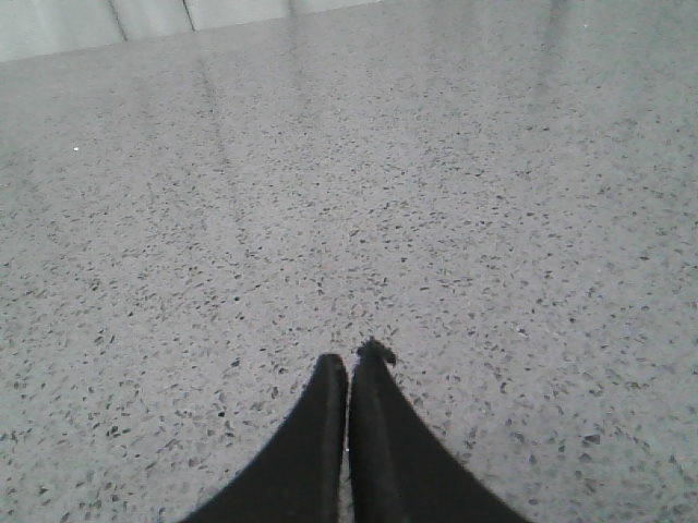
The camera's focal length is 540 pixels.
Looking at pixel (624,144) and pixel (268,107), what sits nearer the lens is pixel (624,144).
The z-distance from the camera to pixel (436,94) is 35.1 cm.
As the crow flies, pixel (268,107) to pixel (436,94) is 11.4 cm.
The estimated depth of pixel (70,22) from the camera is 54.7 cm.
The camera sees pixel (450,277) at a depth of 20.2 cm.
For pixel (73,257) versus pixel (613,465), closer to the camera is pixel (613,465).
